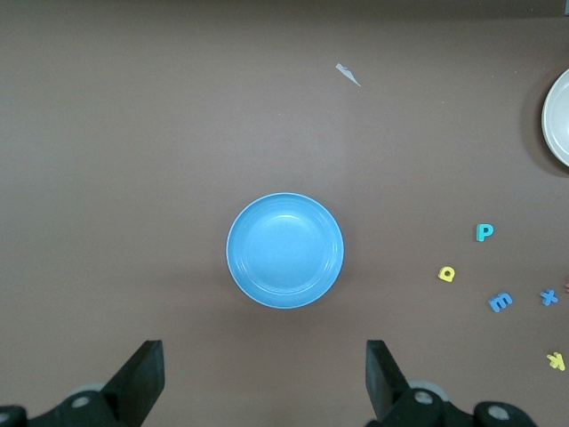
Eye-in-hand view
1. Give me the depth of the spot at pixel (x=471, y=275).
62 centimetres.
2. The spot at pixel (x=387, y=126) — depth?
60 centimetres.
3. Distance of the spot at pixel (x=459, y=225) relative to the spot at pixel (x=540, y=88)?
28 centimetres.
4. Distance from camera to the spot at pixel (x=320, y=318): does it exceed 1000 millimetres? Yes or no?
No.
